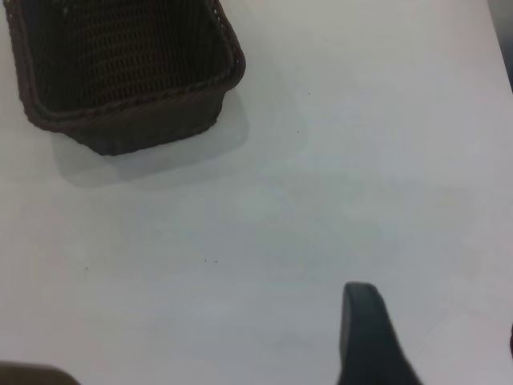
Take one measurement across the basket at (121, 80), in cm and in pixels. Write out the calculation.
Real size ≈ 18.7 cm
Edge pixels: (17, 77), (242, 77)
Size in pixels = 242 - 17 = 225 px
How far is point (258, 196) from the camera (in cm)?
49.3
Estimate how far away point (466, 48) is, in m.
0.609
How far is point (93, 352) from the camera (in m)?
0.412
